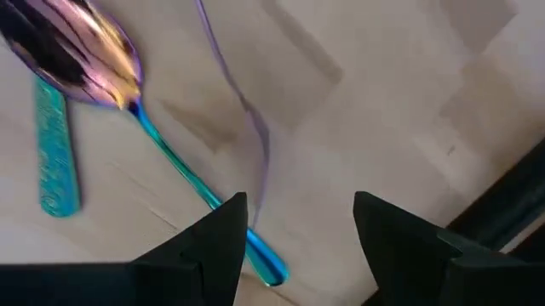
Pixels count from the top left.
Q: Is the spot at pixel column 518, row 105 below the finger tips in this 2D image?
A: no
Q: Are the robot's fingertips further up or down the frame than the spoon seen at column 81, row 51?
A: down
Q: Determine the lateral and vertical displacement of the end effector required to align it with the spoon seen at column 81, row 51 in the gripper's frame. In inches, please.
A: left 4.0 inches and up 2.2 inches
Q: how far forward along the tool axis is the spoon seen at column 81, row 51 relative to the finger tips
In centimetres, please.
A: 4.2 centimetres
